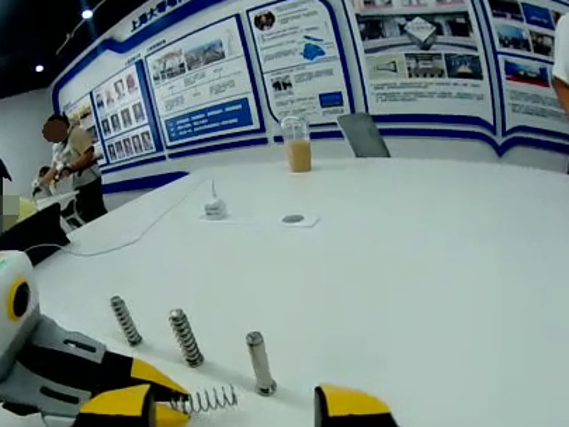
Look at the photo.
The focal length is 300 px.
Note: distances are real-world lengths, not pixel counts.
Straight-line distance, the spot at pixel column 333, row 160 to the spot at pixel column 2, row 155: 4.70 metres.
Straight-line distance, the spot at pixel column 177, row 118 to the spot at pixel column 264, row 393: 2.93 metres.
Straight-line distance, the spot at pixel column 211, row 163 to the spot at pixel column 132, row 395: 2.84 metres.
